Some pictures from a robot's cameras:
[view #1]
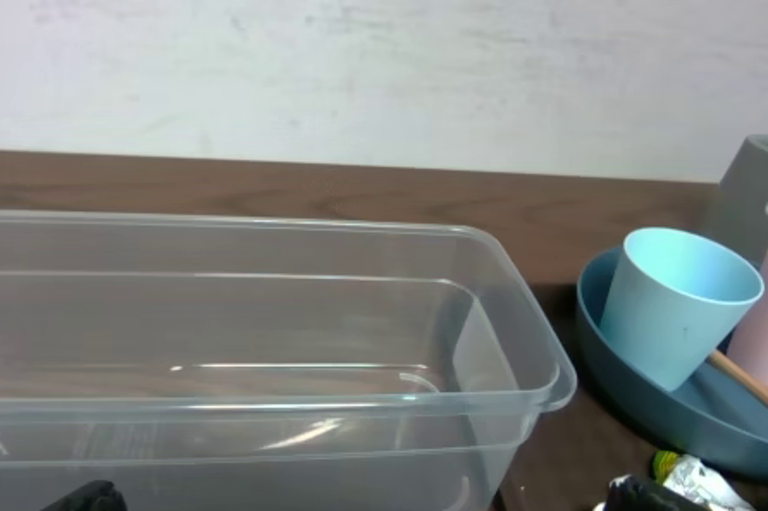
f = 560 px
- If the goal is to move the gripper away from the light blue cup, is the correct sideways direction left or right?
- Left
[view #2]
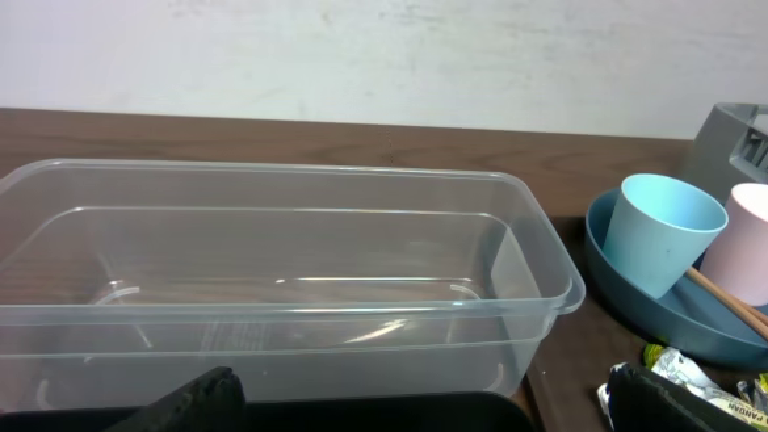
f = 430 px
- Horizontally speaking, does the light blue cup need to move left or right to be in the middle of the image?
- Left
